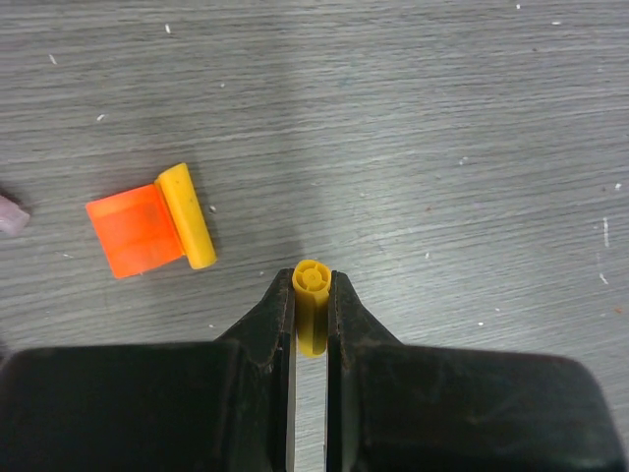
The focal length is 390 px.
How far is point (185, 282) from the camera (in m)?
0.166
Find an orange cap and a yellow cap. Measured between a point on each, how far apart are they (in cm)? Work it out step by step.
Orange cap: at (132, 220), depth ≈ 14.4 cm
Yellow cap: at (311, 275), depth ≈ 12.7 cm
Offset in the image plane ≈ 7.0 cm
Depth offset = 14.4 - 12.7 = 1.7 cm
Straight-line distance = sqrt(offset in the image plane^2 + depth offset^2) = sqrt(7.0^2 + 1.7^2) = 7.2 cm
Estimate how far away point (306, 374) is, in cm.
18.6
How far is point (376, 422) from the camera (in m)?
0.048
